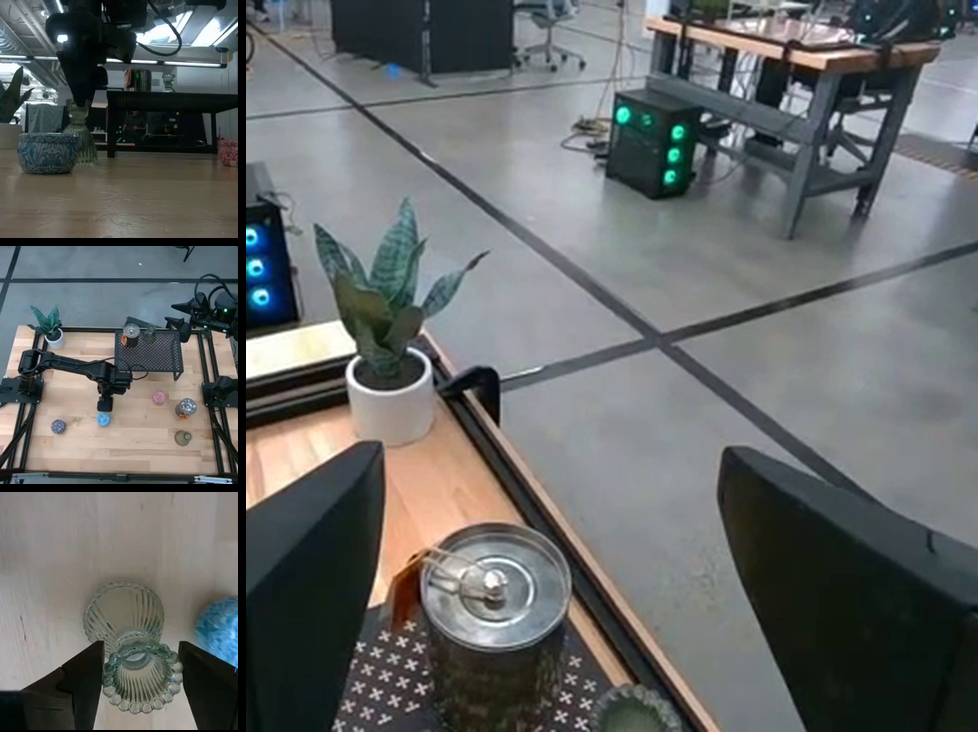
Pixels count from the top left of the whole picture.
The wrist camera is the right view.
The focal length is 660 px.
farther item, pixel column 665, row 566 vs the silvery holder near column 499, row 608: Pixel column 665, row 566.
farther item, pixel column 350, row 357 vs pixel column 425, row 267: Pixel column 425, row 267.
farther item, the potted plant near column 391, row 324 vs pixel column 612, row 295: Pixel column 612, row 295.
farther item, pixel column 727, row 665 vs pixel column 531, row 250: Pixel column 531, row 250.
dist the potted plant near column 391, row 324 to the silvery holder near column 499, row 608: 0.39 m.
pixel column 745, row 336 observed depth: 2.64 m.
